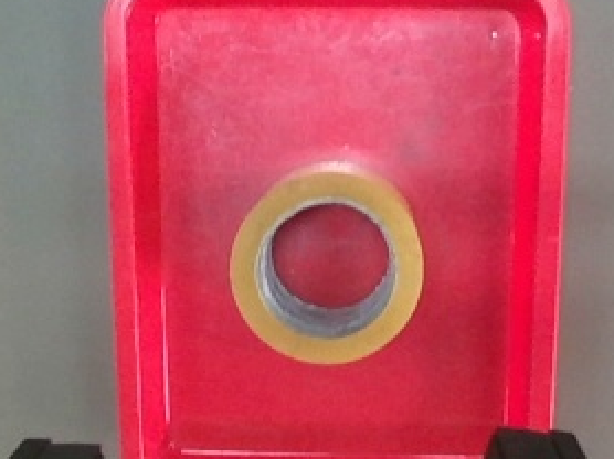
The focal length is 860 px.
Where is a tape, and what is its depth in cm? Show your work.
Location: (327, 343)
Edge pixels: (326, 164), (326, 365)
Size in pixels = 365 - 164 = 201 px
True size ≈ 11.6 cm
Distance from the camera = focal length · true size / size in pixels = 860 · 11.6 / 201 = 49.6 cm
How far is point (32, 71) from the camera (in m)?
0.521
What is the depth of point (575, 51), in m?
0.509
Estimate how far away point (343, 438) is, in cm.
55.0
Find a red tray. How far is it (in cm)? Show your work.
Location: (303, 80)
Edge pixels: (112, 233), (563, 240)
Size in pixels = √((563 - 112)² + (240 - 233)²) = 451 px
True size ≈ 26.6 cm
Distance from the camera = focal length · true size / size in pixels = 860 · 26.6 / 451 = 50.7 cm
